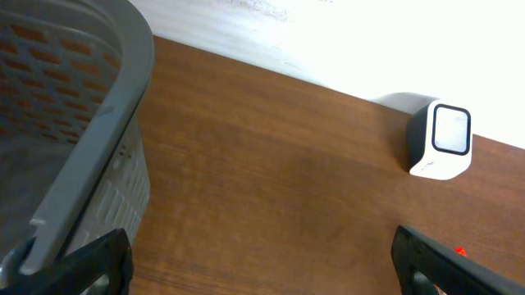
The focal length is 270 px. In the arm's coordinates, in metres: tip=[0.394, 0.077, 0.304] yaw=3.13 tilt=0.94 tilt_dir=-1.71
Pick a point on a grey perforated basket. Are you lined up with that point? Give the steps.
Grey perforated basket: at (77, 42)
Spot straight below the gripper: (223, 274)
Offset right in the image ~ -0.143 m
Offset up in the image ~ 0.163 m
Image right, in the arm's axes = (cos(yaw), sin(yaw)) = (cos(3.13), sin(3.13)) = (-1.000, 0.012)
Image up, in the arm's axes = (-sin(yaw), cos(yaw)) = (-0.012, -1.000)
Move = offset right * image right + offset up * image up = -0.143 * (-1.000, 0.012) + 0.163 * (-0.012, -1.000) = (0.141, -0.165) m
Target = tip + move = (0.394, 0.077) + (0.141, -0.165) = (0.535, -0.088) m
Length of the move = sqrt(0.141**2 + (-0.165)**2) = 0.217 m
Lined up (within 0.02 m)? 0.217 >= 0.02, so no
